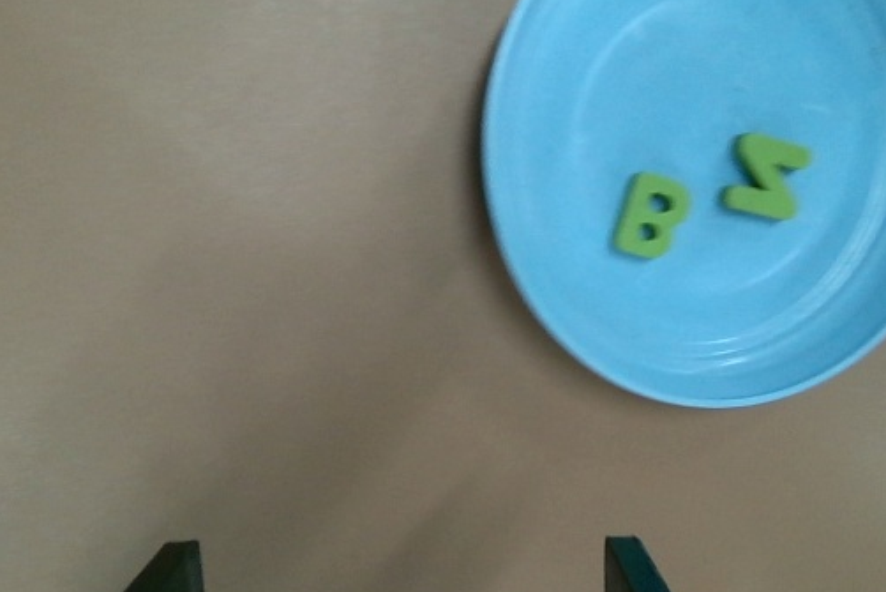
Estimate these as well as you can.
How deep is the blue plate located at 728,36 relative to the fingertips, in the gripper's pointing direction?
11.3 centimeters

To center the blue plate located at 728,36 on the gripper's axis, what sideways and vertical motion is required?
Right: 11.9 centimeters; up: 15.0 centimeters

